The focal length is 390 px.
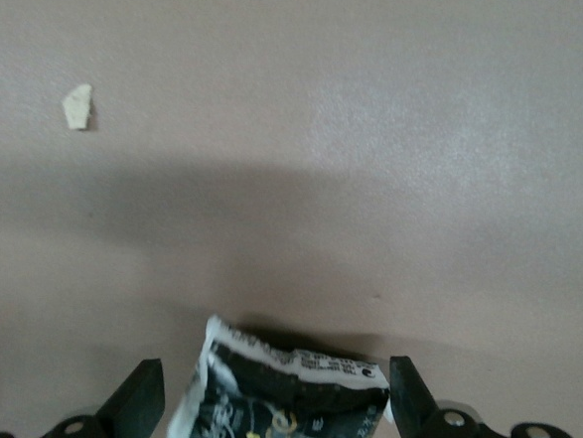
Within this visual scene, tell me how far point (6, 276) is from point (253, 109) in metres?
0.128

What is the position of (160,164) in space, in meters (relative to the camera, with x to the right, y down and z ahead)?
(-0.053, -0.022, 0.158)

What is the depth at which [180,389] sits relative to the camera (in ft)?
0.560

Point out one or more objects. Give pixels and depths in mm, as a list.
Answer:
- black-and-white wrapper (281, 403): 131 mm

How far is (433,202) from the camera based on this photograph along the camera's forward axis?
0.505 ft

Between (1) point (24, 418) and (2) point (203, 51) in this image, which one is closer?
(2) point (203, 51)

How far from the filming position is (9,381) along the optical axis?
0.569 ft

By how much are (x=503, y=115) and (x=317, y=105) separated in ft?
0.240

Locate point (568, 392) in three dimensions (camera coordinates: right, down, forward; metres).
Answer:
(0.121, 0.076, 0.162)

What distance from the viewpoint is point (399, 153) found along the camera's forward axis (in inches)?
5.99

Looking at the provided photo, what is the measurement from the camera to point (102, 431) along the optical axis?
0.105 m

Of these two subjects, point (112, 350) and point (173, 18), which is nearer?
point (173, 18)

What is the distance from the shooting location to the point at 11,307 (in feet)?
0.554

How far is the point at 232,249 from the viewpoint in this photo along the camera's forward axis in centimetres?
16.1

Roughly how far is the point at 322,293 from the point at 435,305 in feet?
0.158

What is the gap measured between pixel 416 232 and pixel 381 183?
0.025 m

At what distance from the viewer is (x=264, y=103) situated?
15.2 cm
